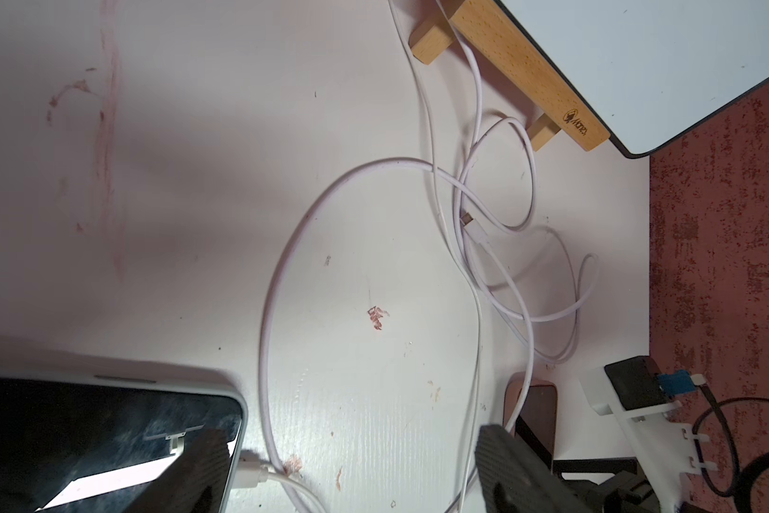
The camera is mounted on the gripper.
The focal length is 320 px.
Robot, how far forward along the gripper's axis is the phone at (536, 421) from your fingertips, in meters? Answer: 0.141m
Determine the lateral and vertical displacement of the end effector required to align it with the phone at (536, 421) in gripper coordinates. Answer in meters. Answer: right: 0.174m, down: 0.175m
